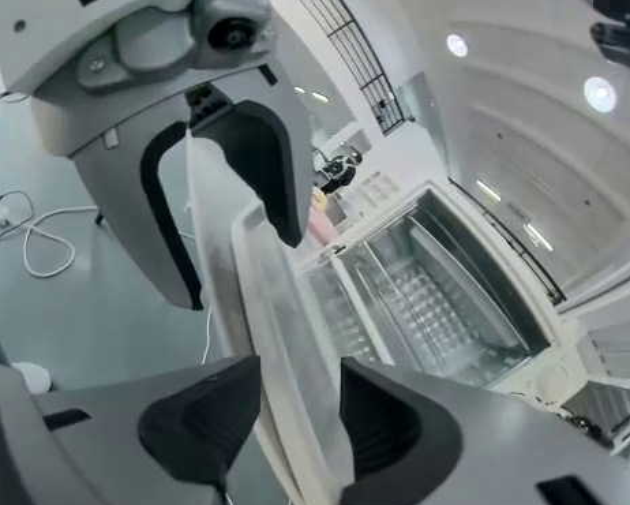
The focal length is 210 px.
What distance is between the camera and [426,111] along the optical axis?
5.12 m

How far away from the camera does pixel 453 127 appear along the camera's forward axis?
509.9 cm

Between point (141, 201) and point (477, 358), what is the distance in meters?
0.59

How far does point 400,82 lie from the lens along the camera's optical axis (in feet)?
14.13

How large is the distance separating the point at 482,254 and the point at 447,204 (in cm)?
9.8

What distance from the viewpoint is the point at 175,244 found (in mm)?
101

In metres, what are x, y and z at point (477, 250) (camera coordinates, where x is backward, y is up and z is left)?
(-0.281, 0.005, -0.259)

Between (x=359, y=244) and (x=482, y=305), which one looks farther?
(x=359, y=244)

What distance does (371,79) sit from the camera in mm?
4152

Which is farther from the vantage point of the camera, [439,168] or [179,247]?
[439,168]

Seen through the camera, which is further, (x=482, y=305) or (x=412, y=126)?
(x=412, y=126)

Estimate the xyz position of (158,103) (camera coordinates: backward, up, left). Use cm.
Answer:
(-7.4, 7.6, 7.7)

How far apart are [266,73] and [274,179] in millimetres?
69

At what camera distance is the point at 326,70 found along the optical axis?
374.0 cm

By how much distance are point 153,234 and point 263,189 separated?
7.6 cm

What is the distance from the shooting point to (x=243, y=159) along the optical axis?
0.13 m

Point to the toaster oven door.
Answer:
(278, 321)

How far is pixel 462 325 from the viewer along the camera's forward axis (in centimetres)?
41.7
